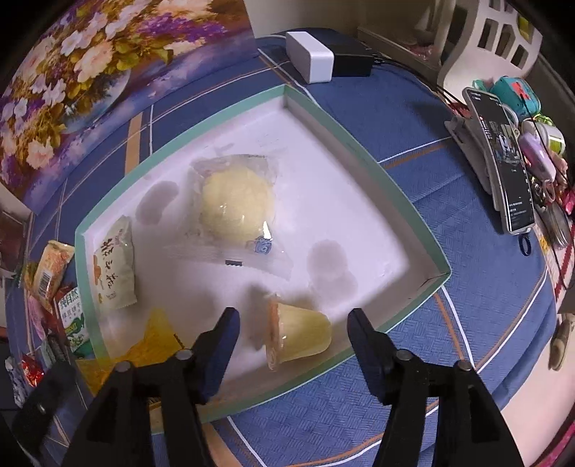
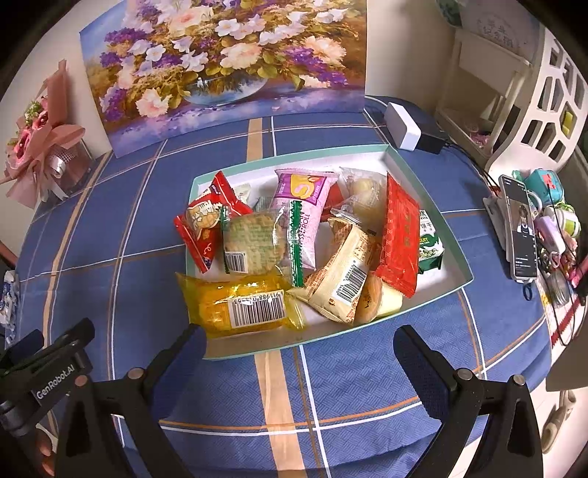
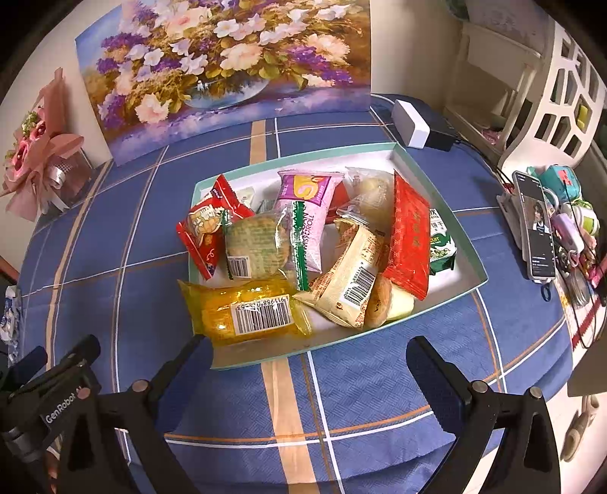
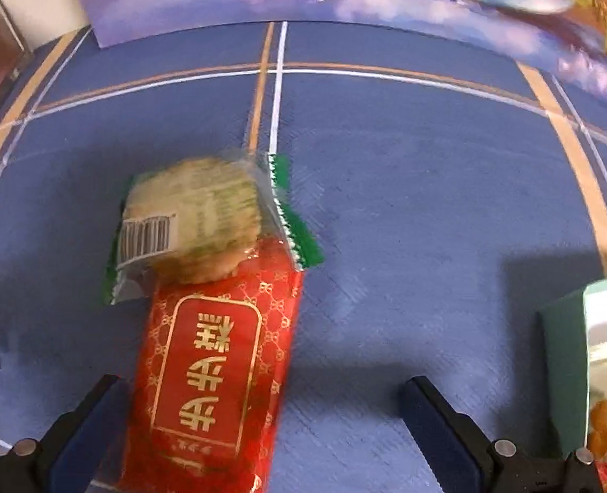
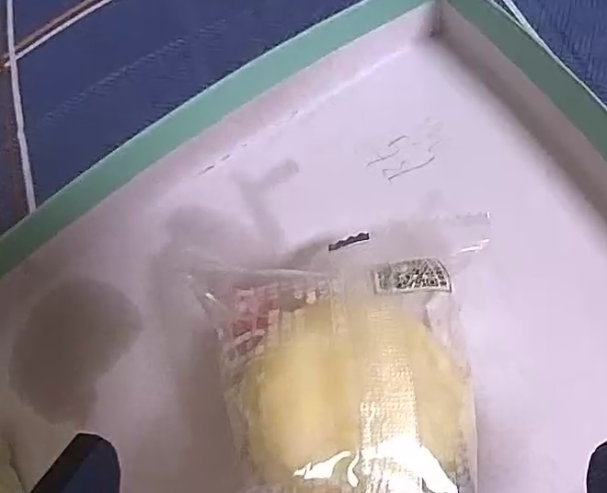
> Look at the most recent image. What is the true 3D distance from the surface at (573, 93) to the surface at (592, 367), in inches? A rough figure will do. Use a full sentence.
The estimated distance from the surface at (592, 367) to the surface at (573, 93) is 3 in.
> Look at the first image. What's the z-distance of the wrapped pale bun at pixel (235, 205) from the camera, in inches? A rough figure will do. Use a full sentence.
Looking through the camera, the wrapped pale bun at pixel (235, 205) is about 5 in away.
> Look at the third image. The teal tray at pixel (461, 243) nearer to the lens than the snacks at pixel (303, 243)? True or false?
False.
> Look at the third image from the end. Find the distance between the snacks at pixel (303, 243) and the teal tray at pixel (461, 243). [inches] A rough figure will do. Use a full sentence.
The snacks at pixel (303, 243) and the teal tray at pixel (461, 243) sit about 7 in from each other.
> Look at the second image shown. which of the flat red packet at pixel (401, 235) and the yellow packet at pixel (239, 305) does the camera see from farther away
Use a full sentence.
For the flat red packet at pixel (401, 235) versus the yellow packet at pixel (239, 305), the deeper object is the flat red packet.
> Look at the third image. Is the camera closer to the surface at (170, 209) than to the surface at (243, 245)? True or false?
False.
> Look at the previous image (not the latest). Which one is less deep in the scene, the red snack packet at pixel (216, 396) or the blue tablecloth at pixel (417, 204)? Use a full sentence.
Looking at the red snack packet at pixel (216, 396) and the blue tablecloth at pixel (417, 204), the camera sits closer to the red snack packet.
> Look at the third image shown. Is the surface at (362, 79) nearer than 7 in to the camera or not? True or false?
False.
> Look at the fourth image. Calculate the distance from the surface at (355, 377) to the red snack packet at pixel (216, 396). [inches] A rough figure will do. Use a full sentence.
Taking depth into account, the surface at (355, 377) and the red snack packet at pixel (216, 396) are 2 in apart.
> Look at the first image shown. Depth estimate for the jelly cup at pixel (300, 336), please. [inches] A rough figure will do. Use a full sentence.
The range from the camera to the jelly cup at pixel (300, 336) is 4 in.
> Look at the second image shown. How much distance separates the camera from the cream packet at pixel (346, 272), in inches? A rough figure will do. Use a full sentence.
The z-distance from the camera to the cream packet at pixel (346, 272) is 8 in.
